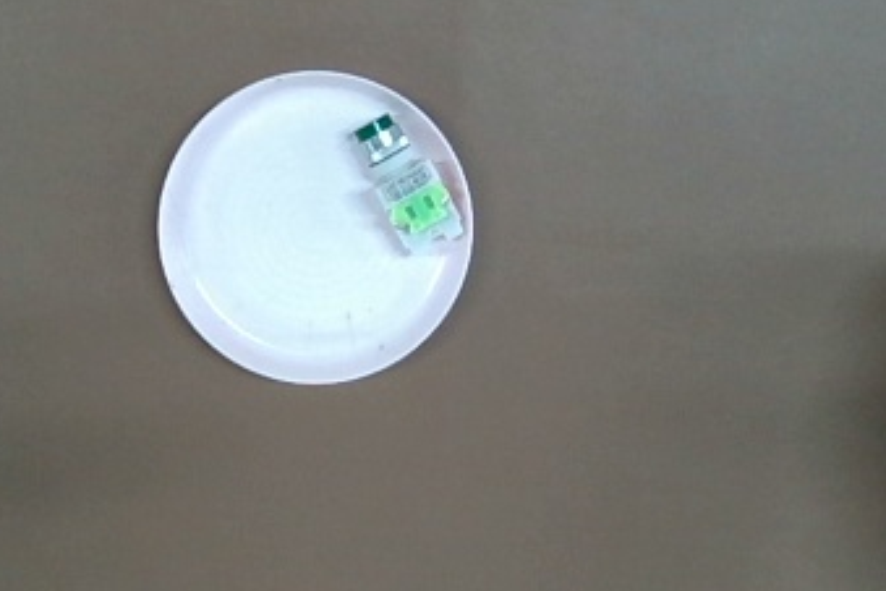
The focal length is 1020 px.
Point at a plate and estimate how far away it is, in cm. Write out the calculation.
Position in the image: (291, 273)
Opposite edges: (314, 71), (314, 383)
Size in the image = 383 - 71 = 312 px
Real size: about 18.6 cm
Distance from the camera = focal length * real size / size in the image = 1020 * 18.6 / 312 = 60.8 cm
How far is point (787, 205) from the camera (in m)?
0.622
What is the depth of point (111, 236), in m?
0.608
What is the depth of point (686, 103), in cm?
61.2
